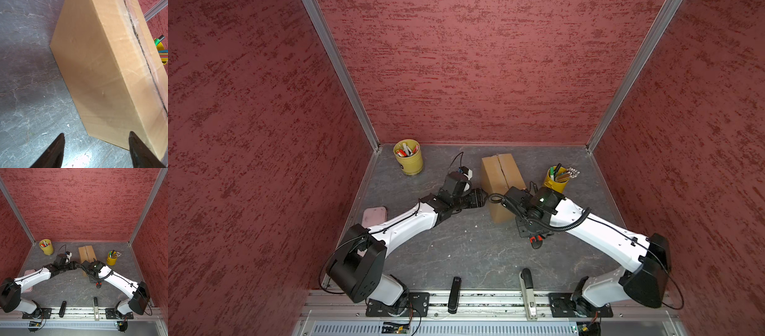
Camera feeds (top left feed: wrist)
Input: What distance is the box @ [94, 72] from the camera at?
Output: 0.134 meters
Input: According to the camera on the gripper, do we move up or down to point at the box @ [94, 72]?
Output: up
